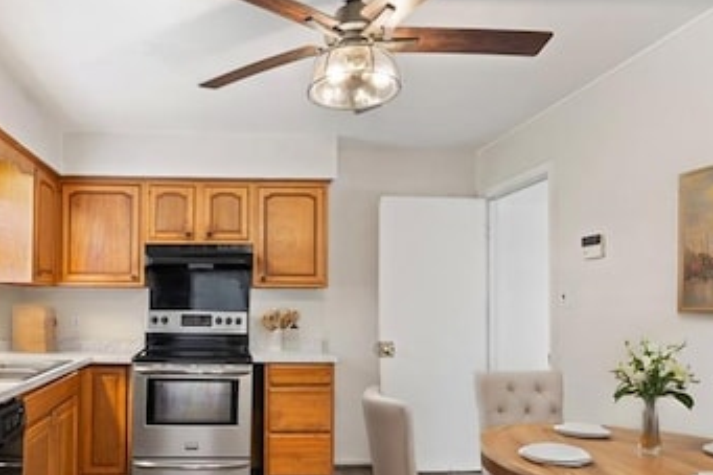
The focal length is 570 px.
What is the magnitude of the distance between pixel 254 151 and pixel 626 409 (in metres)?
2.81

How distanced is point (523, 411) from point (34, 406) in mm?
2280

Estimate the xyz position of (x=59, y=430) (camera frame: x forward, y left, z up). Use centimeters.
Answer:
(281, 165, -107)

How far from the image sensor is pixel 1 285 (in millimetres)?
3464

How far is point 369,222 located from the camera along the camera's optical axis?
15.5ft

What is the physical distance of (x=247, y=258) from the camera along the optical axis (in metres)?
4.05

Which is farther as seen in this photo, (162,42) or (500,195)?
(500,195)

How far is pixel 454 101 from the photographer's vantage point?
12.3ft

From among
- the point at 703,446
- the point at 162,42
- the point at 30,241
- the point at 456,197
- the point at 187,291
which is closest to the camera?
the point at 703,446

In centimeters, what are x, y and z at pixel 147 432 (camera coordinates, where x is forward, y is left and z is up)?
(339, 136, -127)

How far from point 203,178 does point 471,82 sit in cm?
190

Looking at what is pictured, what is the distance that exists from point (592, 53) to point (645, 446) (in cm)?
194

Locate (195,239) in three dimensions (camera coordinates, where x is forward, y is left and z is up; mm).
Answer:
(4043, 1200, -19)

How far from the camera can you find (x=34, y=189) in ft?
11.0

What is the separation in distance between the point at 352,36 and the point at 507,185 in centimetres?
272

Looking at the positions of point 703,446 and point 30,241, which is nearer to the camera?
point 703,446

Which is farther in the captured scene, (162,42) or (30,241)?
(30,241)

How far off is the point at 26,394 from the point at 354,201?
118 inches

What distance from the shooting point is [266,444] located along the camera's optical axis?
3.71 m

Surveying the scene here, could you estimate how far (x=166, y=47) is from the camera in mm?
2673

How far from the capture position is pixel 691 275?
2799 millimetres

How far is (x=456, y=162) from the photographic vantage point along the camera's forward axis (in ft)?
16.3

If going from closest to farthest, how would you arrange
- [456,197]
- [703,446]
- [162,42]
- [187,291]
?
[703,446] < [162,42] < [187,291] < [456,197]
